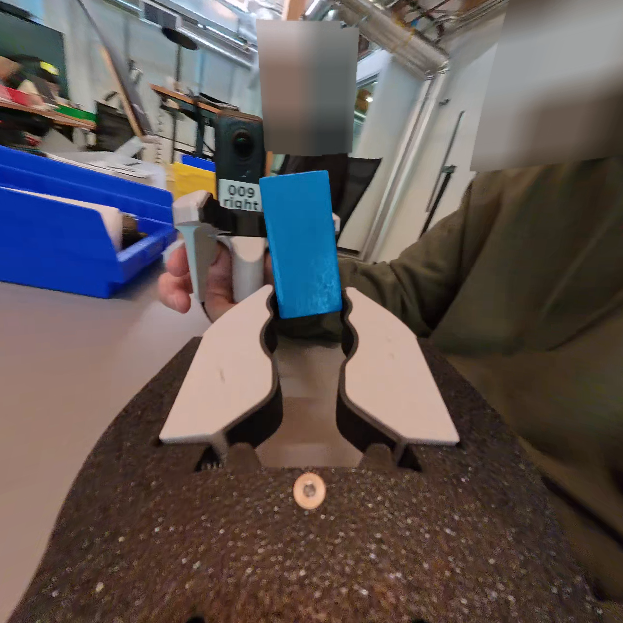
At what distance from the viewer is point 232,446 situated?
0.207 feet

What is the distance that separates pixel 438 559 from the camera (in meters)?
0.04

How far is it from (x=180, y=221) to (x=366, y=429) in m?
0.12

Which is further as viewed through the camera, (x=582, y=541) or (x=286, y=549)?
(x=582, y=541)

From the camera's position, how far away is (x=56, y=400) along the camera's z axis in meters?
0.18

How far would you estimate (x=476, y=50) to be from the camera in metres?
2.86

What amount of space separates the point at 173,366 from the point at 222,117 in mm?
218

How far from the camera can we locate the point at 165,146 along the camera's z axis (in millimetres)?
4060

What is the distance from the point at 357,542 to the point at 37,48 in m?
7.34

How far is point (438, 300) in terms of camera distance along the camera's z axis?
1.273 ft

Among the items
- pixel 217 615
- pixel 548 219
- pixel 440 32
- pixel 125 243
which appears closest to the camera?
pixel 217 615

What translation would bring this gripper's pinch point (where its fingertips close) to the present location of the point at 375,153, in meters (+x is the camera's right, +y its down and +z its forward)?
(0.940, -2.287, 3.669)

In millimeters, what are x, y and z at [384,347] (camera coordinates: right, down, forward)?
(25, 12, 88)

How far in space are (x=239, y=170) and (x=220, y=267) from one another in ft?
0.31

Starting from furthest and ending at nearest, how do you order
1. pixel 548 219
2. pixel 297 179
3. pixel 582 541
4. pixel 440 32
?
pixel 440 32
pixel 548 219
pixel 582 541
pixel 297 179

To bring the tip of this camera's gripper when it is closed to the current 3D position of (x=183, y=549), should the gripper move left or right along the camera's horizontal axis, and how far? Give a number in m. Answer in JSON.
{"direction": "left", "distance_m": 0.020}

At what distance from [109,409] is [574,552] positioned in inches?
14.10

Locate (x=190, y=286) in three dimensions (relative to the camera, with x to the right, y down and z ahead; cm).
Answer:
(-9.5, -2.0, 20.6)

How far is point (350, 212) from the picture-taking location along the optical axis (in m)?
1.15

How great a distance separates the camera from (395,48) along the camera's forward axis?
3007mm

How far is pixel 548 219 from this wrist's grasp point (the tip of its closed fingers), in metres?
0.30

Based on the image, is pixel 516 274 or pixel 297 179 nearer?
pixel 297 179

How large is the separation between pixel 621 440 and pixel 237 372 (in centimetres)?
31.4

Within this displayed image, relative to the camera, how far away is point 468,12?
2.80 metres

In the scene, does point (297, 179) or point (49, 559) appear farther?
point (297, 179)

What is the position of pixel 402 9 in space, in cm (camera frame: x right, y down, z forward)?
(106.0, -353.2, 305.4)

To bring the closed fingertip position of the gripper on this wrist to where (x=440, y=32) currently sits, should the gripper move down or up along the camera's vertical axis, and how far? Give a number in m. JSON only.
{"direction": "up", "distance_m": 3.389}
